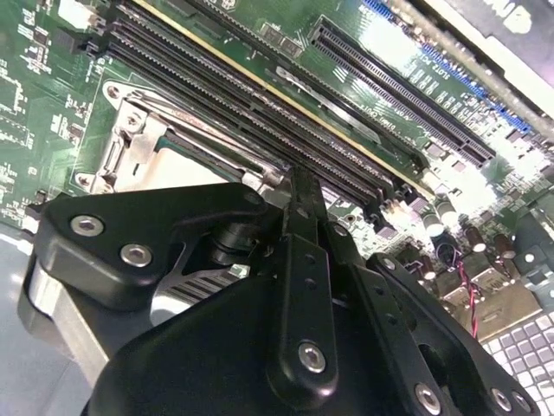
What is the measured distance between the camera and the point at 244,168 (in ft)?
0.535

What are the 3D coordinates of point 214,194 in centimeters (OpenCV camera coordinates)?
(-1.9, -0.4, 10.5)

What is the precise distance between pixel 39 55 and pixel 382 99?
0.145 metres

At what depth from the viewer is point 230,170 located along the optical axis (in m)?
0.166

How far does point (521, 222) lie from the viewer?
17.3cm

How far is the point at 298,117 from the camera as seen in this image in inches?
5.80

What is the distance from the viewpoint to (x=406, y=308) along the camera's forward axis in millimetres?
103

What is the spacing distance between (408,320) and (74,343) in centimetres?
8.5

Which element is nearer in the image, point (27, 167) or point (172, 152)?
point (172, 152)

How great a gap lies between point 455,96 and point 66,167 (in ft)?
0.617

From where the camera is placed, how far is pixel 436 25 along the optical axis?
64 mm

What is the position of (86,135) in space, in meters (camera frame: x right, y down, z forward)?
(-0.092, -0.034, 0.164)

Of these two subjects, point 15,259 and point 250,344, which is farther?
point 15,259

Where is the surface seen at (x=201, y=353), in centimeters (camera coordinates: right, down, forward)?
(-1.3, 2.6, 6.1)

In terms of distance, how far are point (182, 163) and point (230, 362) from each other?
11.5 centimetres

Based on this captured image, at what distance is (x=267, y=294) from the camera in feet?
0.271

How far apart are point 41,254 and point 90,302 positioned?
14 mm

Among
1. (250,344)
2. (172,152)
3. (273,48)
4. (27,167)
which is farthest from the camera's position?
(27,167)

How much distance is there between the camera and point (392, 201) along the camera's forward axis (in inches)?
6.11

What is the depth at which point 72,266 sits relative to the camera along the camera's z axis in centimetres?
6.6

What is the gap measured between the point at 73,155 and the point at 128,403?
15.7 centimetres

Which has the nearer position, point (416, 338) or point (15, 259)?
point (416, 338)

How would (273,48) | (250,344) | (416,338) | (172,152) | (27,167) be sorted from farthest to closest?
(27,167) > (172,152) > (273,48) > (416,338) > (250,344)
